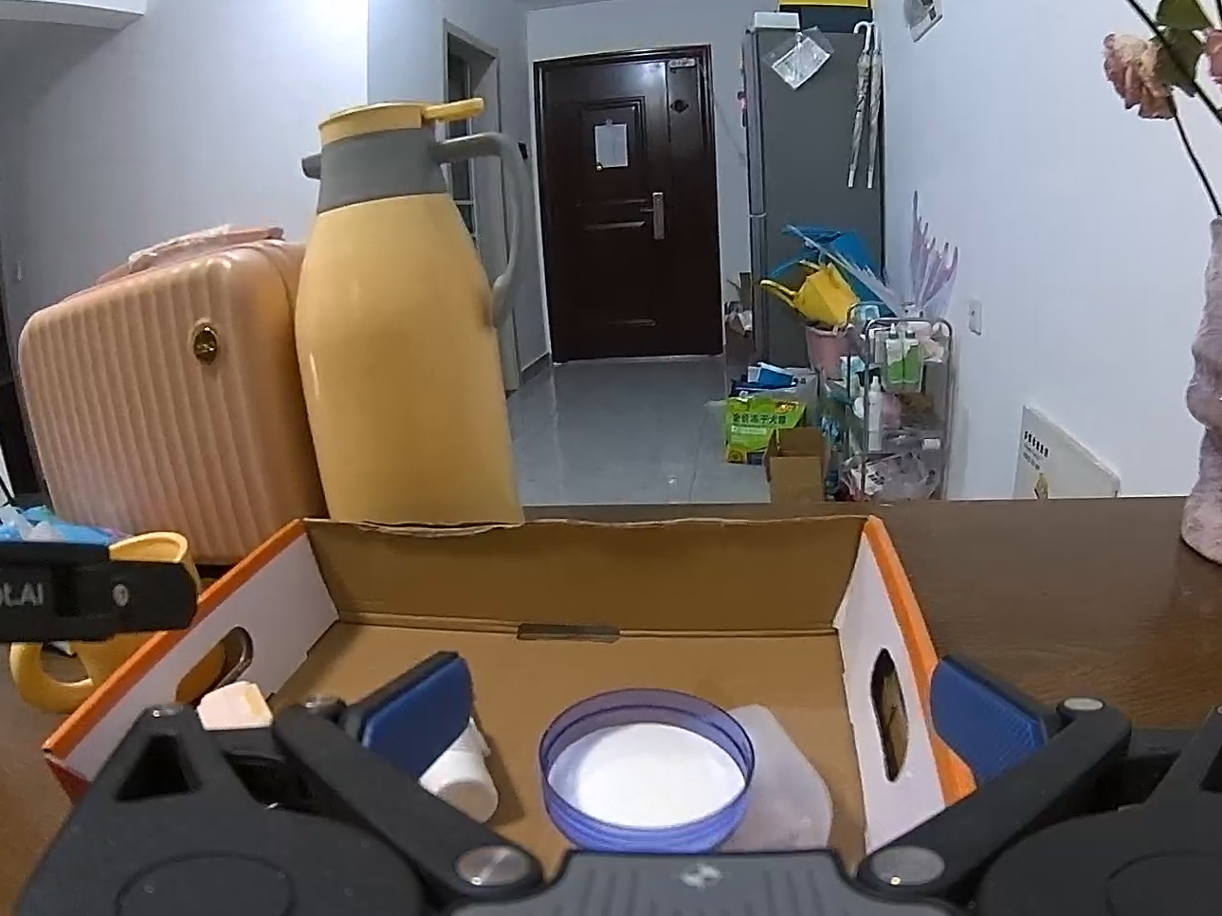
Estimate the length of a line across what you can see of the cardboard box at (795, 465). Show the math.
Actual size: about 18.2 cm
Endpoints: (765, 465), (826, 465)
Apparent size = 826 - 765 = 61 px
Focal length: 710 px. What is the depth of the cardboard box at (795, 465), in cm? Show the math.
Distance from the camera = focal length * actual size / apparent size = 710 * 18.2 / 61 = 211.8 cm
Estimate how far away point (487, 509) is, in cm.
45.5
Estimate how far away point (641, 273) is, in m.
4.49
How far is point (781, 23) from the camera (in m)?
2.44
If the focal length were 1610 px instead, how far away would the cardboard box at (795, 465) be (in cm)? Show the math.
Distance from the camera = focal length * actual size / apparent size = 1610 * 18.2 / 61 = 480.4 cm
